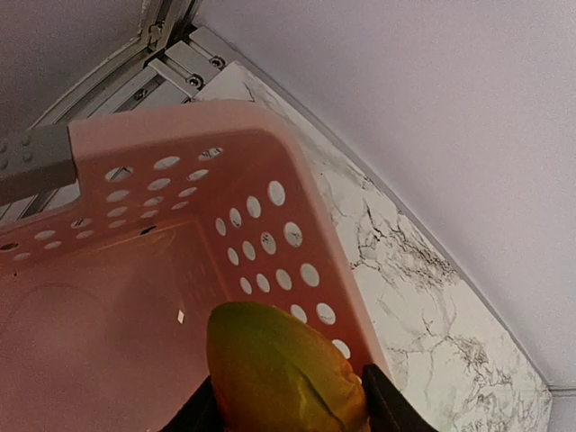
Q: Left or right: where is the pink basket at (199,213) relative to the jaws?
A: Left.
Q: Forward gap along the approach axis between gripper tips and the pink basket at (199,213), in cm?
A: Approximately 7.4 centimeters.
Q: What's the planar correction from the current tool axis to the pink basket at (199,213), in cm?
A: Left 4.9 centimeters, then up 2.9 centimeters.
